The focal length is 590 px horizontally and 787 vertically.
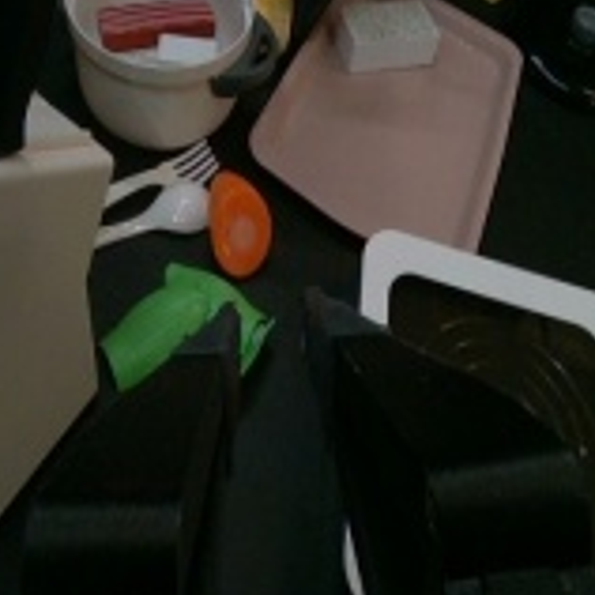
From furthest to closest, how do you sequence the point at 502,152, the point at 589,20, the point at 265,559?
the point at 589,20 → the point at 502,152 → the point at 265,559

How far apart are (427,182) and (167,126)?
156 mm

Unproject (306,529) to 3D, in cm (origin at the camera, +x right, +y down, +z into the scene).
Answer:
(0.4, 7.3, 25.5)

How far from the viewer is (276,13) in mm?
373

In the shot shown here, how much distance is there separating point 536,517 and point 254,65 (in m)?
0.28

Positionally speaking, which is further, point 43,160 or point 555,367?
point 555,367

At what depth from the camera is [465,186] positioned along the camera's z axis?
36.4 cm

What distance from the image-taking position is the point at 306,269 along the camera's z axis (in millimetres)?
317

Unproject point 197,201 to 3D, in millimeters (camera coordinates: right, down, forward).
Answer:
(-53, -38, 309)

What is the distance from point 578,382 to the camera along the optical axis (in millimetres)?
270

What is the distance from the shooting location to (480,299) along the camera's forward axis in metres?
0.28

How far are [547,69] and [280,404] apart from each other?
11.14 inches

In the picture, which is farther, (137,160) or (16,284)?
(137,160)

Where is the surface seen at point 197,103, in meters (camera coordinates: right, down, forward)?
(-0.055, -0.080, 0.319)

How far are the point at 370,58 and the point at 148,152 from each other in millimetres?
159

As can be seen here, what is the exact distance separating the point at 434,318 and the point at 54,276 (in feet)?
0.54

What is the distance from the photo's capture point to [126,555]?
0.07 meters

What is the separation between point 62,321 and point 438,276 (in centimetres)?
17.0

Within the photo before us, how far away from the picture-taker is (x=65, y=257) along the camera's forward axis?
19.9cm

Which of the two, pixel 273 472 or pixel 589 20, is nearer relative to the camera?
pixel 273 472

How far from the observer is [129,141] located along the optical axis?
0.33 m

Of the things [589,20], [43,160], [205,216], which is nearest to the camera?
[43,160]

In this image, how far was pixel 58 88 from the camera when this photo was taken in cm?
34.4
